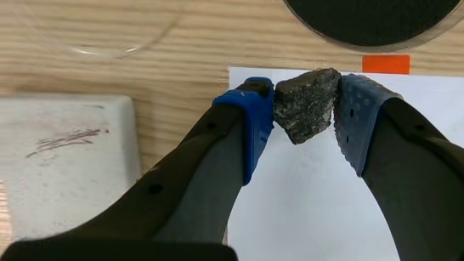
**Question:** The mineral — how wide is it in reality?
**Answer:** ~29 mm

